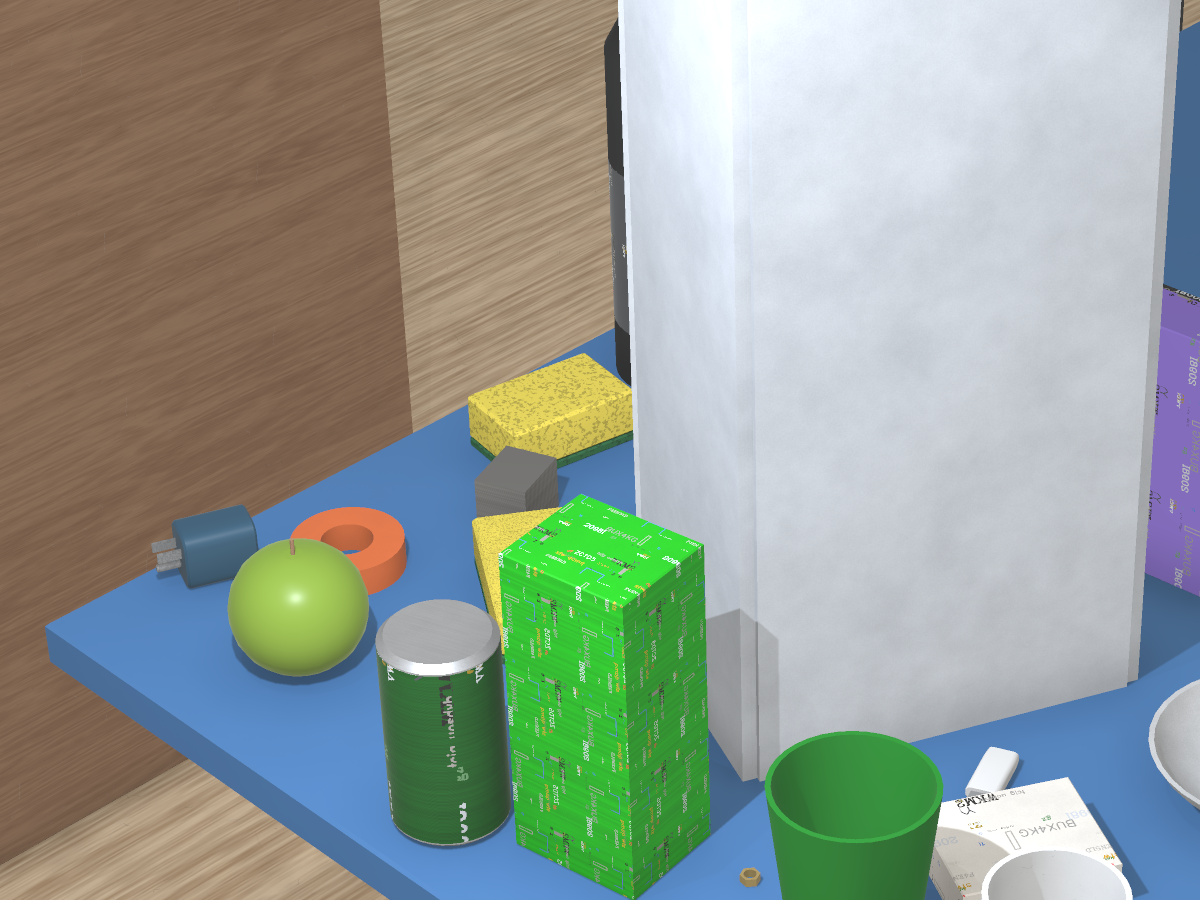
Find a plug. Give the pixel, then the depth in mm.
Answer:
(209,546), 2017 mm

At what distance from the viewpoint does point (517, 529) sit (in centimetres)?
201.7

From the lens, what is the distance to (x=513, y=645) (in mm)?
1745

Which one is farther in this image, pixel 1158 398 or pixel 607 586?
pixel 1158 398

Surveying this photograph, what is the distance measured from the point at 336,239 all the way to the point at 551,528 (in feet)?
5.04

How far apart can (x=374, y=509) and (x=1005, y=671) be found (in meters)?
0.41

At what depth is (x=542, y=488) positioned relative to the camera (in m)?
2.07

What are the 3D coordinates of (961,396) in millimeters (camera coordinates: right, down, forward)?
(189, -28, 1771)

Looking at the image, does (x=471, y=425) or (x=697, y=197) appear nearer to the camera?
(x=697, y=197)

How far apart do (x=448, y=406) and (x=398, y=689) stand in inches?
84.41

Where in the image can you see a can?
[444,721]

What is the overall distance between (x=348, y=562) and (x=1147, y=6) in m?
0.57

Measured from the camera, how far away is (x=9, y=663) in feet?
10.32

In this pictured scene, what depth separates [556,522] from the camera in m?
1.74

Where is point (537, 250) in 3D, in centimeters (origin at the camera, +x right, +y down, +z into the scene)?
(-7.8, -24.8, 420.3)

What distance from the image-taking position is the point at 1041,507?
1.83 metres

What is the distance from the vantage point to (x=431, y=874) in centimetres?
180.5

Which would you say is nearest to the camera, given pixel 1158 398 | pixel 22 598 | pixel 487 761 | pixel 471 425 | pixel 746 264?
pixel 746 264

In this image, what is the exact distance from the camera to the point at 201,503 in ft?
10.64
